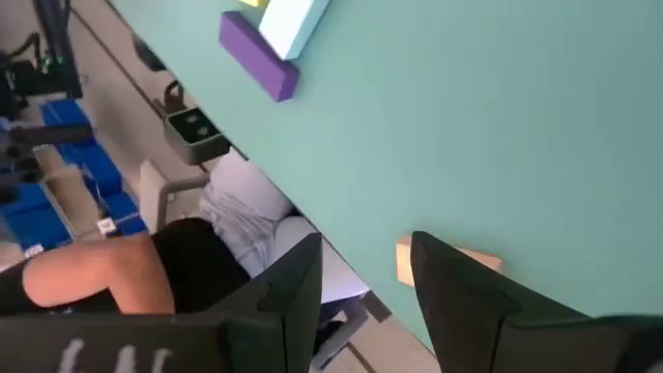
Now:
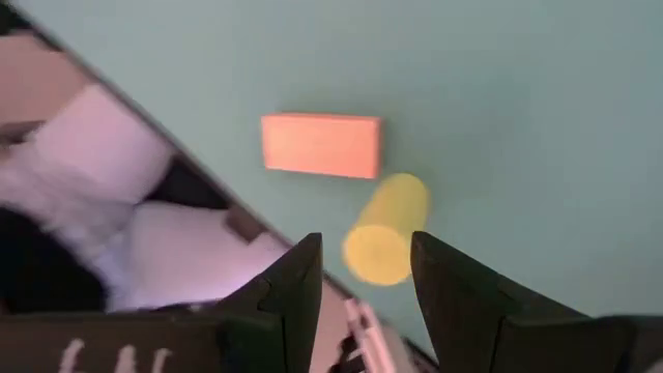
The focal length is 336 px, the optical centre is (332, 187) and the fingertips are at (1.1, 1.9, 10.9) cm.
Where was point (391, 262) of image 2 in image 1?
out of view
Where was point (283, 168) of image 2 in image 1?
[405, 281]
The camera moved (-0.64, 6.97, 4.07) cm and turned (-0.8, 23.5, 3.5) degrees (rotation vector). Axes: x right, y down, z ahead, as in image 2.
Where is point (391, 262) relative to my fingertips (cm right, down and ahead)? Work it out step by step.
Same point in image 1: out of view, so can't triangulate
Estimated depth: about 13.9 cm
Right of the camera = (x - centre x) * depth / focal length = (391 - 332) * 13.9 / 336 = 2.4 cm
Down from the camera = (y - centre y) * depth / focal length = (262 - 187) * 13.9 / 336 = 3.1 cm
From the fingertips = (right, down, depth) - fingertips = (2.4, 3.1, 13.9) - (1.1, 1.9, 10.9) = (1.3, 1.2, 3.0) cm
Between the fingers? no
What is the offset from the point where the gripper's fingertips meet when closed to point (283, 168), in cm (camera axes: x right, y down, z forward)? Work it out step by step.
Same point in image 1: (405, 281)
Lens distortion: small
With the camera's turn undone = (405, 281) rotated by (0.8, -23.5, -3.5) degrees = (271, 275)
Disparity in y = 275 - 168 = 107 px
Pixels from centre = 275 - 187 = 88 px
Depth = (focal length * move down - pixels from centre * move ahead) / disparity = (336 * 6.97 - 88 * 4.07) / 107 = (2341.92 - 358.16) / 107 = 1983.76 / 107 = 18.5 cm
Right of the camera = (x - centre x) * depth / focal length = (283 - 332) * 18.5 / 336 = -2.7 cm
Down from the camera = (y - centre y) * depth / focal length = (168 - 187) * 18.5 / 336 = -1.0 cm
From the fingertips = (right, down, depth) - fingertips = (-2.7, -1.0, 18.5) - (1.1, 1.9, 10.9) = (-3.8, -2.9, 7.6) cm
Between the fingers? no
